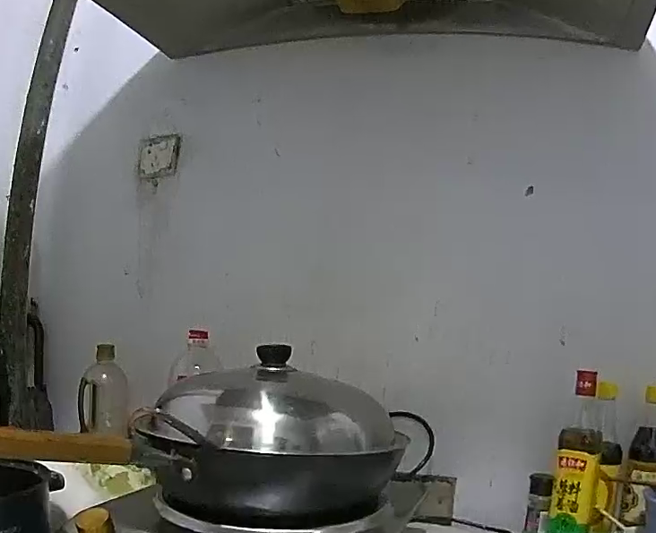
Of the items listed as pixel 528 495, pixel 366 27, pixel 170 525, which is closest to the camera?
pixel 170 525

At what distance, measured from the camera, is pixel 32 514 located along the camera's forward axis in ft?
1.450

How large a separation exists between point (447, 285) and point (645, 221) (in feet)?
1.128

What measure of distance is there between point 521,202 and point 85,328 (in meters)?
0.867

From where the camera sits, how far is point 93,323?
41.82 inches

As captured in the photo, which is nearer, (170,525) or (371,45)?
(170,525)

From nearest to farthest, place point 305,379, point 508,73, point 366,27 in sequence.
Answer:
point 305,379
point 508,73
point 366,27

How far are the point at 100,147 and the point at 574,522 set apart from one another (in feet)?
3.755

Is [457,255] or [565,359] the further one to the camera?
[457,255]

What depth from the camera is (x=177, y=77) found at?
3.576 feet

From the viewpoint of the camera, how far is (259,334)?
942 millimetres

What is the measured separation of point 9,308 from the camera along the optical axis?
101.1 centimetres

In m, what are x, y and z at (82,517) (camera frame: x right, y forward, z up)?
(-0.256, 0.478, -0.240)

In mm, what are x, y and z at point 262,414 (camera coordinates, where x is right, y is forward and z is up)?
(-67, 533, -146)

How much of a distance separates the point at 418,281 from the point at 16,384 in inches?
32.16

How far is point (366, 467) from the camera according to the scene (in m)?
0.523

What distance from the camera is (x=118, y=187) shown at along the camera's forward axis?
109.2cm

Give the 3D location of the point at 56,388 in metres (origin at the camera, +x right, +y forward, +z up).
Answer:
(-0.595, 1.075, -0.234)

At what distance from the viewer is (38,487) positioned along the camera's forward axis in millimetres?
461

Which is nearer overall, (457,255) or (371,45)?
(457,255)

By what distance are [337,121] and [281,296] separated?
326mm

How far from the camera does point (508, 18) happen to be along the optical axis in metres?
0.871

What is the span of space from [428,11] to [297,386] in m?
0.719
